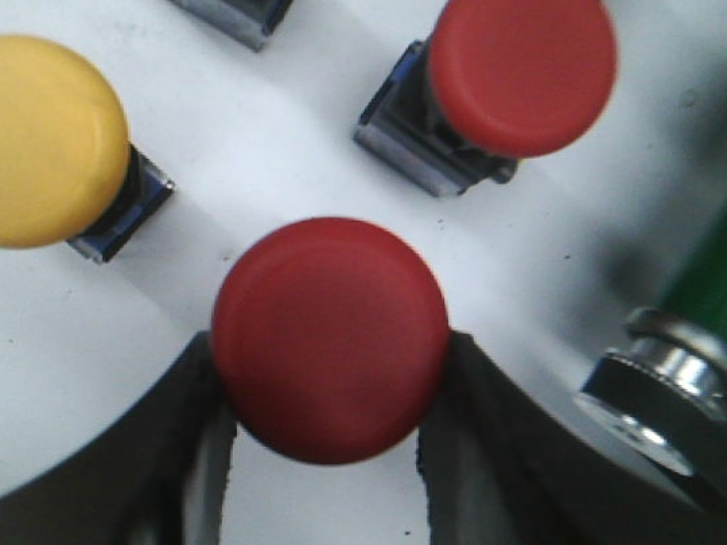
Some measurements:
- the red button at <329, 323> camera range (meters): 0.110
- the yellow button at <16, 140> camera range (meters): 0.117
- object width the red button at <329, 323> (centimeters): 4.0
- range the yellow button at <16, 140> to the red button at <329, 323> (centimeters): 6.4
